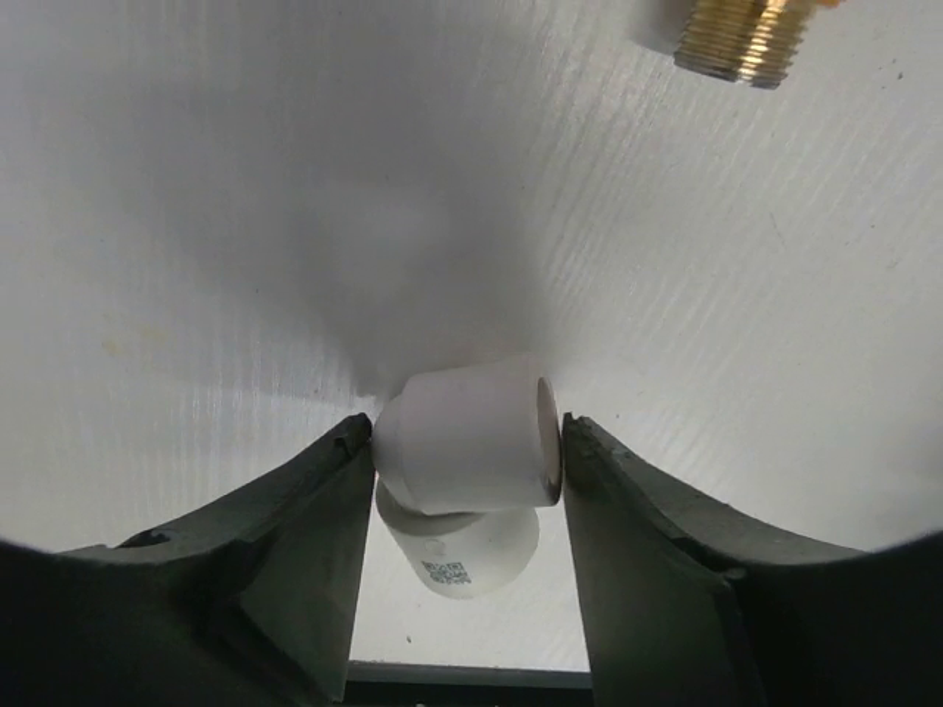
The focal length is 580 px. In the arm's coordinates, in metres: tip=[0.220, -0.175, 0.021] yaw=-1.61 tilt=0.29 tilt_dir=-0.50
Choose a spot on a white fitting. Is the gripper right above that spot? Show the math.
White fitting: at (463, 556)
Spot straight below the gripper: (468, 429)
Gap right in the image ≈ -0.004 m
Gap up in the image ≈ -0.015 m
Image right, in the arm's axes = (cos(yaw), sin(yaw)) = (cos(-1.61), sin(-1.61)) = (-0.039, -0.999)
Image up, in the arm's axes = (-sin(yaw), cos(yaw)) = (0.999, -0.039)
Move = gap right * image right + gap up * image up = -0.004 * (-0.039, -0.999) + (-0.015) * (0.999, -0.039) = (-0.015, 0.005) m
Goal = tip + move = (0.220, -0.175) + (-0.015, 0.005) = (0.205, -0.170) m
Distance to move = sqrt((-0.015)^2 + 0.005^2) = 0.016 m
Lined up (within 0.02 m)? 0.016 < 0.02, so yes
